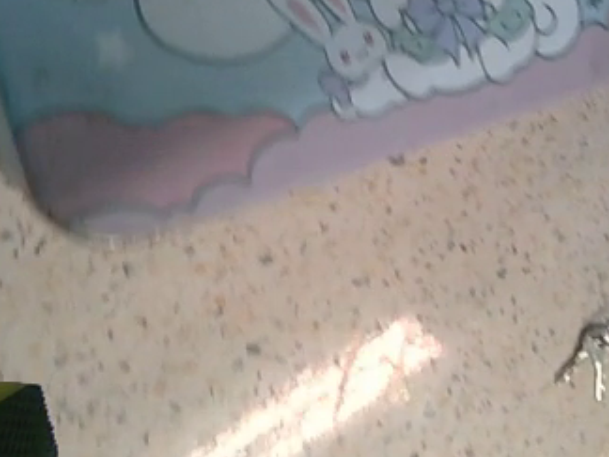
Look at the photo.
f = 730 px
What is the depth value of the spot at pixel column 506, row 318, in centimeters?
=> 26.7 centimeters.
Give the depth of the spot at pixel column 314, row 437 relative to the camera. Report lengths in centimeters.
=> 23.7 centimeters.
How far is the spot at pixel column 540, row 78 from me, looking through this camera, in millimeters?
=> 166 millimeters.
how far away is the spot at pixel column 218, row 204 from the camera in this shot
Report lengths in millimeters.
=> 135 millimeters.
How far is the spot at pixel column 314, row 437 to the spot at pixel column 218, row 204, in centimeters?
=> 12.4 centimeters.
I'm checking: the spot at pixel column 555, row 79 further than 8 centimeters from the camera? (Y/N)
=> Y.
